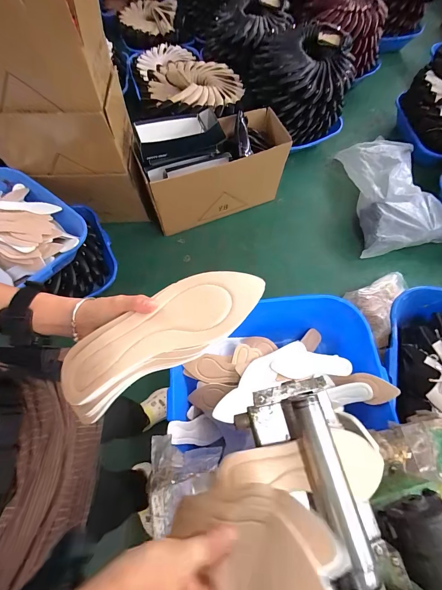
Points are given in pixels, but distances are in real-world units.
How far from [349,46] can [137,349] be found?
1.749 meters

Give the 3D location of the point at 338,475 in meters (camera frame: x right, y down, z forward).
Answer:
(0.135, 0.202, 0.347)

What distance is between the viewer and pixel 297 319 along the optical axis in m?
0.917

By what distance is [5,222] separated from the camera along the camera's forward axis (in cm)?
101.4

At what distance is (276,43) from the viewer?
1.136m

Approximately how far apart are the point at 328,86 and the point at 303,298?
1.102m

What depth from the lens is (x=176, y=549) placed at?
0.919 ft

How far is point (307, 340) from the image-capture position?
3.115 feet

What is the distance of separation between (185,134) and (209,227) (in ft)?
1.657

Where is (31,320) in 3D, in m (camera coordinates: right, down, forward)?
(-0.221, 0.027, 0.327)

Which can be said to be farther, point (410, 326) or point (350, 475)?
point (410, 326)

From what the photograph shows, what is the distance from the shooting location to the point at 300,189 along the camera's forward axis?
1592 mm

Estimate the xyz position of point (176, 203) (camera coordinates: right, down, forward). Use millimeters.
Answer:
(-221, -463, 1308)

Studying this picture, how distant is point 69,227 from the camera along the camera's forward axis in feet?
3.551

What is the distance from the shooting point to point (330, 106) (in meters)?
1.338

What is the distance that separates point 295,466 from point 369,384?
20.75 inches

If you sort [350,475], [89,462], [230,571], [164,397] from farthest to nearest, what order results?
[164,397] > [89,462] > [350,475] > [230,571]

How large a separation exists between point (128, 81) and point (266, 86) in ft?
3.619

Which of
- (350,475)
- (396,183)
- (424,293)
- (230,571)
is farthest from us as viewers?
(396,183)

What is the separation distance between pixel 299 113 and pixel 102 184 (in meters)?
1.035

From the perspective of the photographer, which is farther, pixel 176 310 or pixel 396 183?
pixel 396 183

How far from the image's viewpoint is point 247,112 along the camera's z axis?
3.973 feet

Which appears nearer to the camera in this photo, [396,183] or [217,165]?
[217,165]
